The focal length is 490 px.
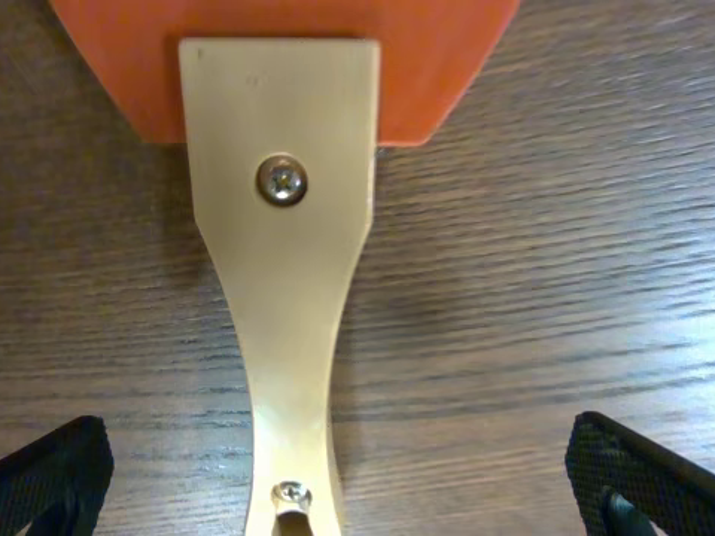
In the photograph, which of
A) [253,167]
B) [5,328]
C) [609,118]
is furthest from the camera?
[5,328]

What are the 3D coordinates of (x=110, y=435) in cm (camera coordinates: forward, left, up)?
(13.1, 6.8, -4.6)

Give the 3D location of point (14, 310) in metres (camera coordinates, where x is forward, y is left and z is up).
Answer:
(0.117, 0.086, -0.011)

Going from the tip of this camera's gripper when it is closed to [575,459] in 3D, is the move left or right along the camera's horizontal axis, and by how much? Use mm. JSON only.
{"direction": "right", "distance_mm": 46}

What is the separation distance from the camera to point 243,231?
0.260ft

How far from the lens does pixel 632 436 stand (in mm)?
81

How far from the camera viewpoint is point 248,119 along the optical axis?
0.071 meters

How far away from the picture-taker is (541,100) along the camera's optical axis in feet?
0.322

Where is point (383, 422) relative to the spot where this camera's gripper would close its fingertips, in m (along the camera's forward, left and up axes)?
(0.032, -0.011, -0.006)

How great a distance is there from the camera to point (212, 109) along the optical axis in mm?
70

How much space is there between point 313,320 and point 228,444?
6.4 centimetres

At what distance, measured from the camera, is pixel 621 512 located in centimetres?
8.3

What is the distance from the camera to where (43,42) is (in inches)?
3.77

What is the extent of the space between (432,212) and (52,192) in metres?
0.086

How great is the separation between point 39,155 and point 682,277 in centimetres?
14.7

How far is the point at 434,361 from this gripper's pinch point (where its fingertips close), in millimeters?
36

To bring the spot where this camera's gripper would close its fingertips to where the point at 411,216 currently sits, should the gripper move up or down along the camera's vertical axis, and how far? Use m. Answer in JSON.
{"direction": "up", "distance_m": 0.045}

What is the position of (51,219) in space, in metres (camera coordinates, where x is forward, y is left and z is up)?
(0.109, 0.071, 0.011)

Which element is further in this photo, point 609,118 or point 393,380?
point 393,380

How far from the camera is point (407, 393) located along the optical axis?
0.406ft

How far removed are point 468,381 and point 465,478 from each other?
0.032 m

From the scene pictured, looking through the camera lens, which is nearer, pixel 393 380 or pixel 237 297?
pixel 237 297

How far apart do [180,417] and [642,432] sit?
12.1 cm

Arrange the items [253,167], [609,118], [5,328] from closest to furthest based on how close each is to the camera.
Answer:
1. [253,167]
2. [609,118]
3. [5,328]

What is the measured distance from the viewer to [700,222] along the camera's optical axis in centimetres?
10.7

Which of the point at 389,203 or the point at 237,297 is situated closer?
the point at 237,297
